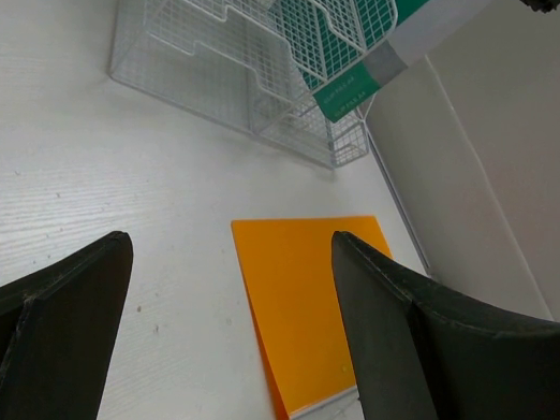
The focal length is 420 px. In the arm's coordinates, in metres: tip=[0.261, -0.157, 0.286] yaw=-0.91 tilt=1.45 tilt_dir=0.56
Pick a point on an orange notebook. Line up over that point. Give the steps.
Orange notebook: pixel (284, 255)
Going straight down, the gripper lands at: (34, 352)
Error right in the image ~ 0.284 m
Error up in the image ~ 0.153 m
Image right, in the arm's axes = (cos(yaw), sin(yaw)) = (cos(-0.91), sin(-0.91)) = (0.614, -0.790)
Image up, in the arm's axes = (-sin(yaw), cos(yaw)) = (0.790, 0.614)
Move = error right * image right + error up * image up = 0.284 * (0.614, -0.790) + 0.153 * (0.790, 0.614) = (0.295, -0.130) m
Target = tip + move = (0.261, -0.157) + (0.295, -0.130) = (0.556, -0.287) m
Length of the move = sqrt(0.295**2 + (-0.130)**2) = 0.322 m
Lined up before the move (within 0.02 m)? 0.322 >= 0.02, so no
